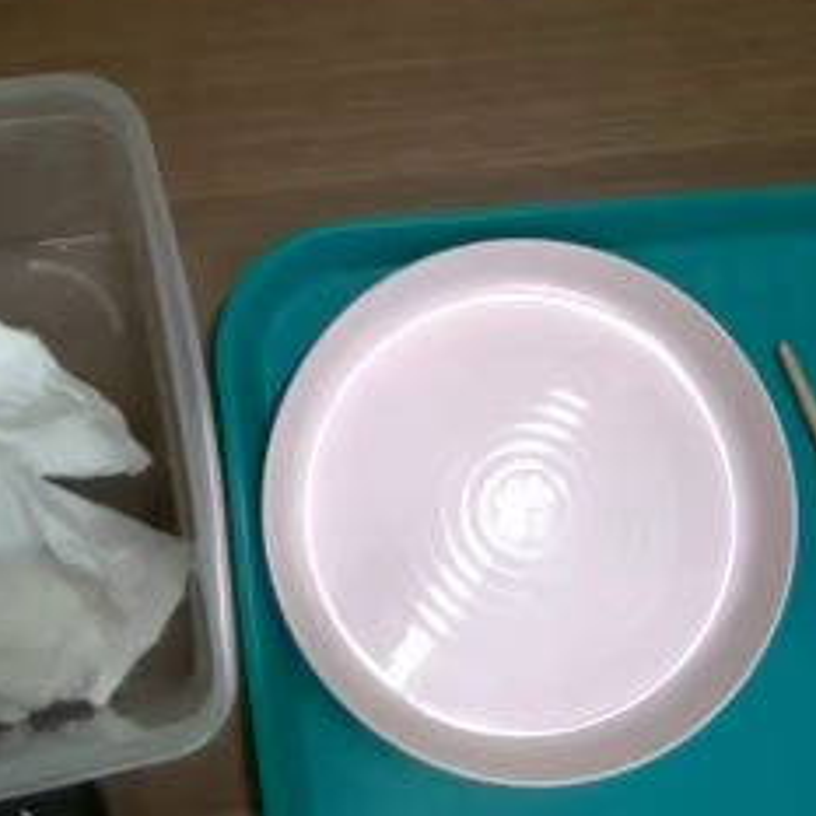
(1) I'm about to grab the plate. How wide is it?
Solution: ~19 centimetres
